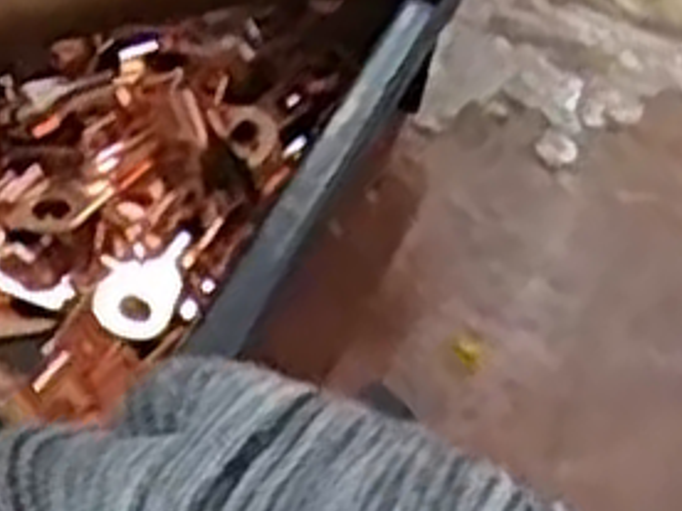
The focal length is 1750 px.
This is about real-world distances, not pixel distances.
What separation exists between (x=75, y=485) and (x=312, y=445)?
0.032 metres

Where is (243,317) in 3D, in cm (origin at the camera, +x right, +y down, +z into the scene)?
(-2.2, 1.4, 39.0)

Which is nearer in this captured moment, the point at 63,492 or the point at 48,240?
the point at 63,492

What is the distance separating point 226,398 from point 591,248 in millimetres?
274

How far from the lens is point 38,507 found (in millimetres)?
227

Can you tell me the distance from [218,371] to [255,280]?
156 millimetres

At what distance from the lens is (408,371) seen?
465 millimetres

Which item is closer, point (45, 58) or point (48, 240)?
point (48, 240)

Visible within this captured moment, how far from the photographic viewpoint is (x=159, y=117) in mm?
485

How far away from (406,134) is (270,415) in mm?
298

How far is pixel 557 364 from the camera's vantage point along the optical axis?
467mm

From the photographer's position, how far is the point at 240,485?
0.744 ft

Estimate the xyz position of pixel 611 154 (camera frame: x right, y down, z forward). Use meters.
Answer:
(0.080, -0.030, 0.524)

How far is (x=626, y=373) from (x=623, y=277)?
0.035m

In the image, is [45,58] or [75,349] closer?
[75,349]

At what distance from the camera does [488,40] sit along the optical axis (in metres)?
0.559

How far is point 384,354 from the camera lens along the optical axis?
1.529ft

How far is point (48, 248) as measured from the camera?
1.502ft

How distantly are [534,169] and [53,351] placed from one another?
0.540ft

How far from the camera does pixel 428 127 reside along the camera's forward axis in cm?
52.6

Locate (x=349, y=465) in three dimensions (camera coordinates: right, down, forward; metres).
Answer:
(0.001, 0.027, 0.230)

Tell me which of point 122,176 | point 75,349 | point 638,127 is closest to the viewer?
point 75,349

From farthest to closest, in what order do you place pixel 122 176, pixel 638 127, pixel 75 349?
pixel 638 127 > pixel 122 176 > pixel 75 349
